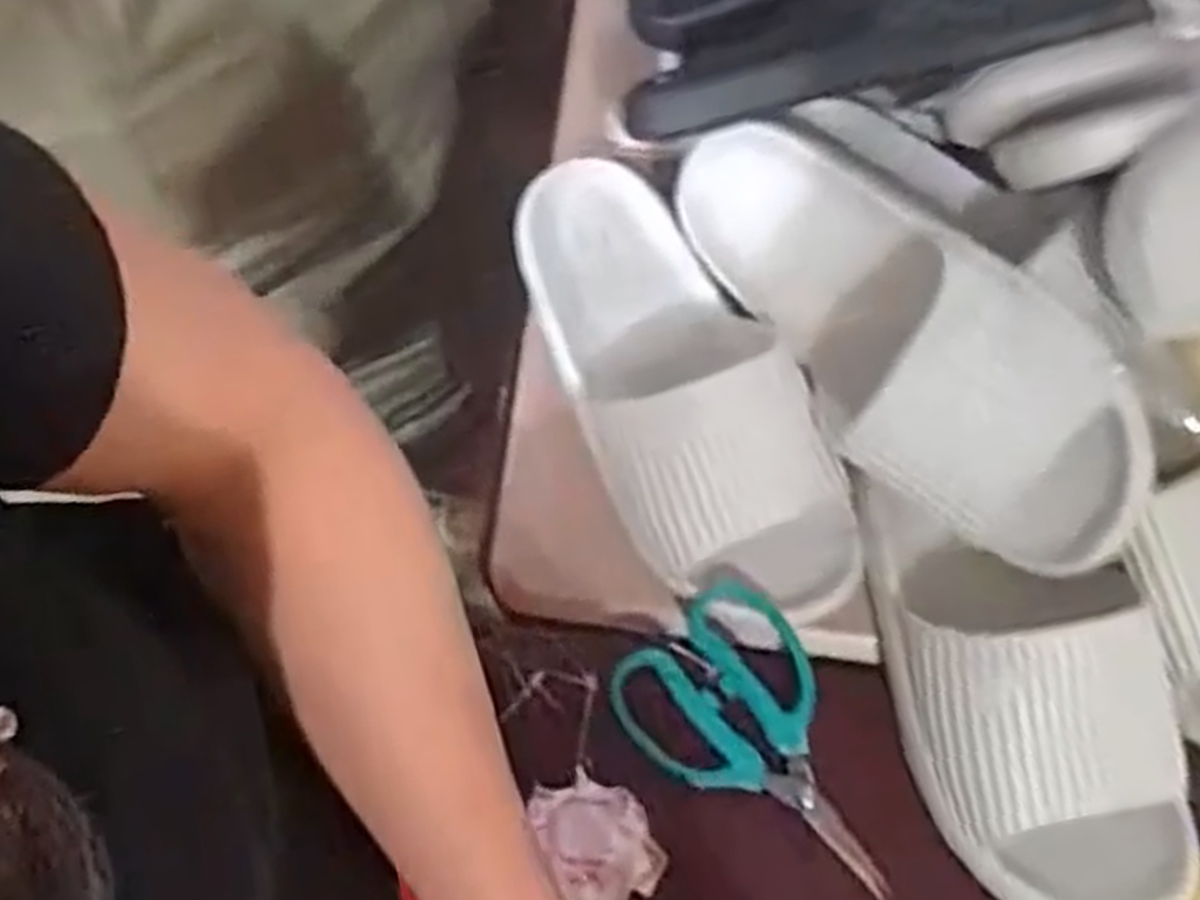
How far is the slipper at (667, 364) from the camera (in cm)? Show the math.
Opposite edges: (599, 159), (799, 626)
Real span across the view ≈ 24.2 cm
Span in pixels = √((799 - 599)² + (626 - 159)²) = 508 px
Focal length ≈ 1150 px
Depth = focal length × real span / span in pixels = 1150 × 24.2 / 508 = 54.8 cm
